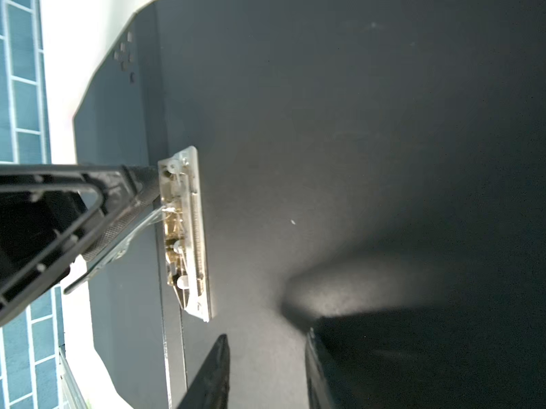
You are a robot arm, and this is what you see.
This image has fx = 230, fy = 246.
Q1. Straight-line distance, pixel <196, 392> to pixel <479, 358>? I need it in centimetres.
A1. 8

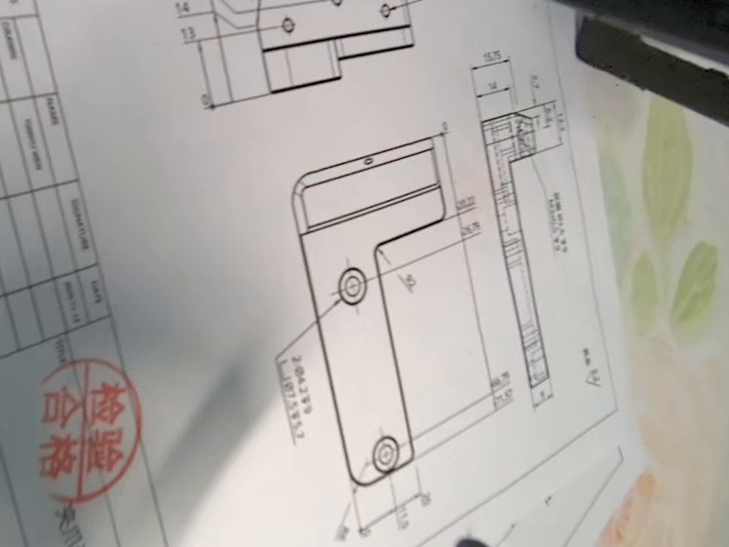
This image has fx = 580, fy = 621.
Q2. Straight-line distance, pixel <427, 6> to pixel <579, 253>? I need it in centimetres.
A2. 9

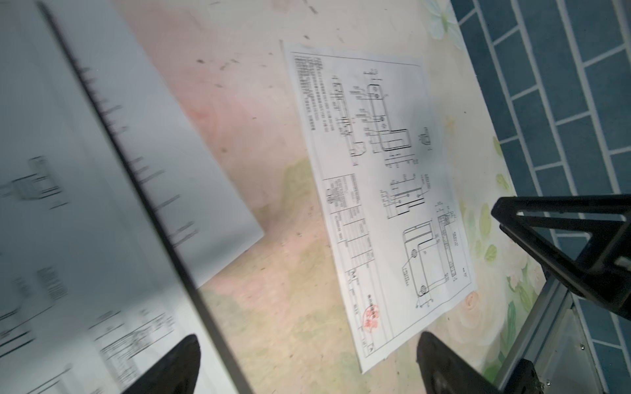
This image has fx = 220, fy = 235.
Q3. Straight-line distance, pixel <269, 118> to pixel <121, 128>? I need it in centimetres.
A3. 10

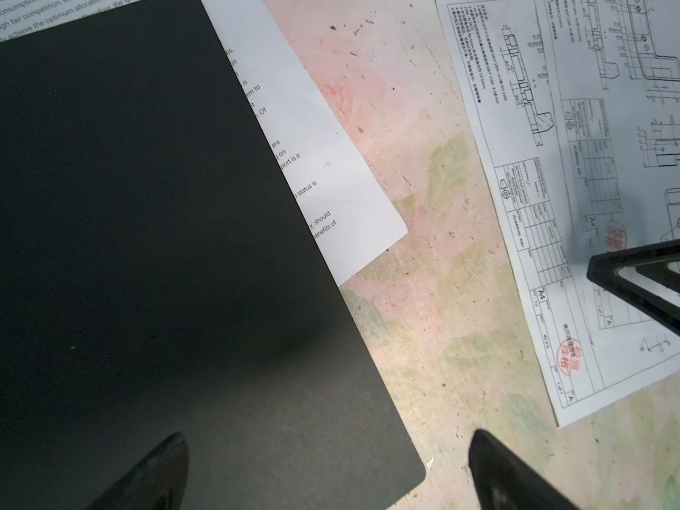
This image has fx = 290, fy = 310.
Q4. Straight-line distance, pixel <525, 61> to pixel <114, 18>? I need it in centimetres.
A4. 27

